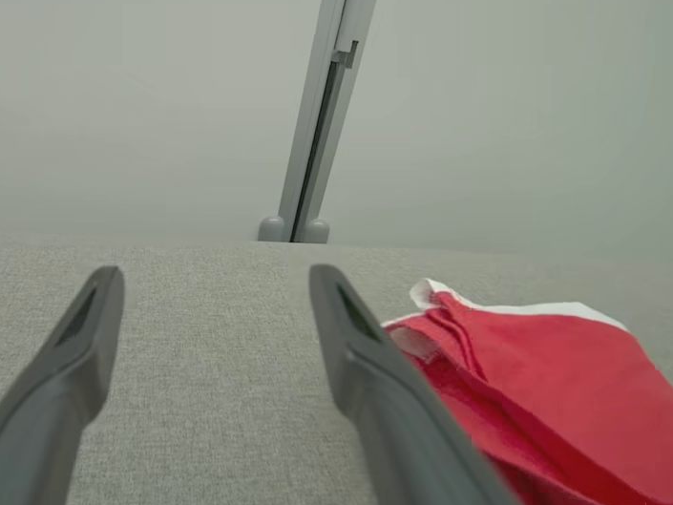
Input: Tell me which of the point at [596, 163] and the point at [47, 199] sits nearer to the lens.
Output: the point at [47, 199]
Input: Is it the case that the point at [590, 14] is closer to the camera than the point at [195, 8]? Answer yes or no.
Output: no
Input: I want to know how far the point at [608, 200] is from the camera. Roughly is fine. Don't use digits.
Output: ninety-two centimetres
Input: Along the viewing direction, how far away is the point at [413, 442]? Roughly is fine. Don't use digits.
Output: seven centimetres
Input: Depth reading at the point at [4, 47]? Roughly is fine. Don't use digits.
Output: forty-nine centimetres
